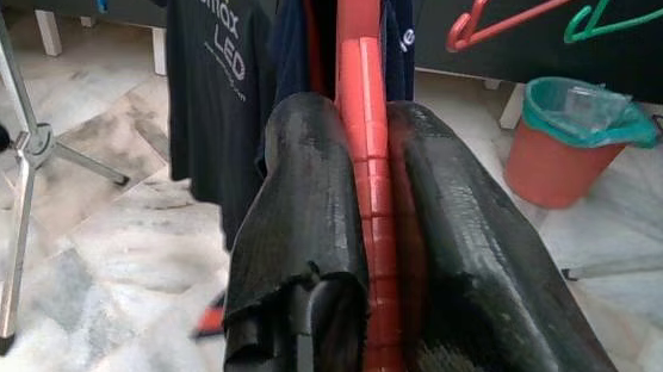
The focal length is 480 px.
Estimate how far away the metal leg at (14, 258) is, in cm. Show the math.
Real size ≈ 34.7 cm
Edge pixels: (2, 354), (28, 161)
Size in pixels = √((28 − 2)² + (354 − 161)²) = 195 px
Distance from the camera = focal length × real size ÷ size in pixels = 480 × 34.7 ÷ 195 = 85.4 cm
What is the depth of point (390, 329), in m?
0.070
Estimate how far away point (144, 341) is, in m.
0.872
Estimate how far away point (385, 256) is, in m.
0.072
